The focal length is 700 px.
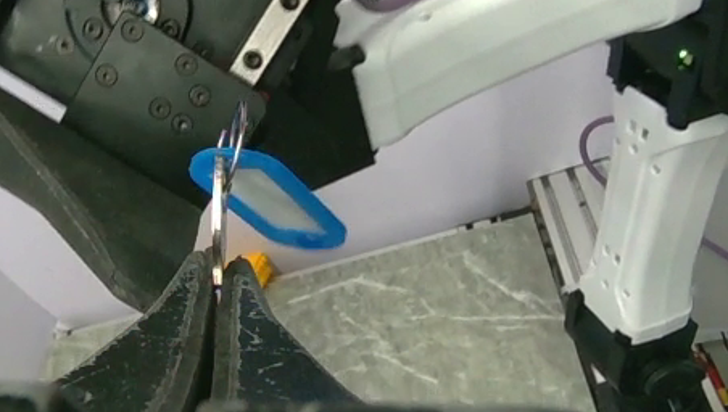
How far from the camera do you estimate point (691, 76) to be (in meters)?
0.39

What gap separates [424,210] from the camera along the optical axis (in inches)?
35.38

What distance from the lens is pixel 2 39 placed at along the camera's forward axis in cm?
19.4

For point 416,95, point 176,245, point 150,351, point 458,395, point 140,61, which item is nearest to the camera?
point 150,351

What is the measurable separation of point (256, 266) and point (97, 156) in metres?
0.76

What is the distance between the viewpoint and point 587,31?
348 millimetres

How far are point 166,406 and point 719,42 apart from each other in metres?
0.36

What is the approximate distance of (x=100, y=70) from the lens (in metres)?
0.19

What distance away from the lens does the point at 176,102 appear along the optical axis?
194 millimetres

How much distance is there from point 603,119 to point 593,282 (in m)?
0.32

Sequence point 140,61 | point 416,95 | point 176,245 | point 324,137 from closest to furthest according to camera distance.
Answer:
point 176,245 < point 140,61 < point 324,137 < point 416,95

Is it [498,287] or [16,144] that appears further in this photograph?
[498,287]

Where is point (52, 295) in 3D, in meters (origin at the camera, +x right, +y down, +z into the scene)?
(-0.459, 0.133, 0.973)

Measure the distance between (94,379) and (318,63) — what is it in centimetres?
22.1

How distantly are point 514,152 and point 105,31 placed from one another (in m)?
0.70

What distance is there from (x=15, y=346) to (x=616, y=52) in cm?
85.0

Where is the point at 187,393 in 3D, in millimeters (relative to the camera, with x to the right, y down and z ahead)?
(-20, 21, 77)

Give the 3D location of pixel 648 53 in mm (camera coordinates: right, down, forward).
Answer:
(154, -84, 409)

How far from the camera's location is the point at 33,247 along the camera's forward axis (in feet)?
2.96

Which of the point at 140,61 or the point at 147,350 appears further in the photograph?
the point at 140,61

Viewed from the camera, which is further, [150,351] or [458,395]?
[458,395]

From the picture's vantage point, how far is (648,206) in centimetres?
46.5

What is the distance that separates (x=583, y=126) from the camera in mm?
830
